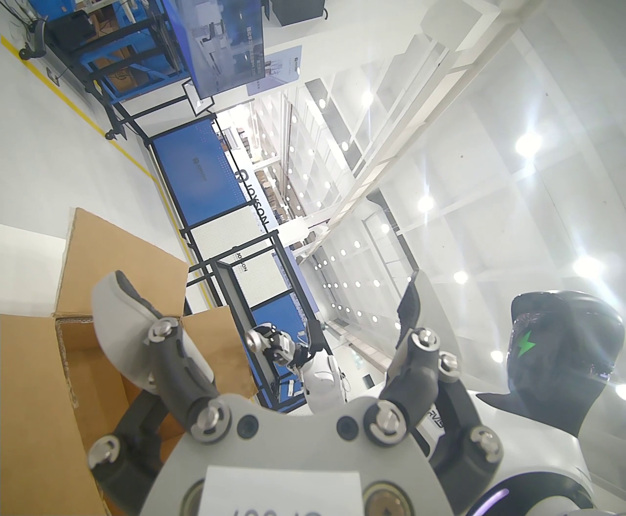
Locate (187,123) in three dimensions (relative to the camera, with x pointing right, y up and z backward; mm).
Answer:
(-1627, 2020, -3321)

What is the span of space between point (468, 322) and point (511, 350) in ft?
16.566

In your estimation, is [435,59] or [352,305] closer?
[435,59]

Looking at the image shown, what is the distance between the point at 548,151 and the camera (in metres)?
3.274

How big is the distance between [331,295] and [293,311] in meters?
3.400

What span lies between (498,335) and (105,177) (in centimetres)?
604.1

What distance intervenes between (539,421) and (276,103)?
5.883m

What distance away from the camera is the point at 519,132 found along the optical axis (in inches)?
137.49

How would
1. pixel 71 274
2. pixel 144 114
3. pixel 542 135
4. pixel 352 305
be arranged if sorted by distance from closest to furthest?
pixel 71 274
pixel 144 114
pixel 542 135
pixel 352 305

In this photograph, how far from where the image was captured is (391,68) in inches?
164.27

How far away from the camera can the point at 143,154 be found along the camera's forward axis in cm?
298.4

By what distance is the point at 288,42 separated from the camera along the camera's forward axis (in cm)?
289.5

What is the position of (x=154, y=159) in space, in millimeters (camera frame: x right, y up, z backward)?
(-2097, 1497, -3299)

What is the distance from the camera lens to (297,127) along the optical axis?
17.769 ft

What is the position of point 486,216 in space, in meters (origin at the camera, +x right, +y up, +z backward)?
(3.319, 0.812, -4.016)

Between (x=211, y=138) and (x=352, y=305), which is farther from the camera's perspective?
(x=352, y=305)

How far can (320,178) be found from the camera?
592.5cm

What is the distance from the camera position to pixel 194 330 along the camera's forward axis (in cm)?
51.4

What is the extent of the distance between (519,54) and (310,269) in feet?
18.519

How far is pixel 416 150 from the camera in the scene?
15.397 ft

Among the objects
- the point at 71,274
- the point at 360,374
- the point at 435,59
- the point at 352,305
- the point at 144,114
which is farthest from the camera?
the point at 352,305

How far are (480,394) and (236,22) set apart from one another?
286.8cm

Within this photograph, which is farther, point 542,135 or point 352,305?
point 352,305
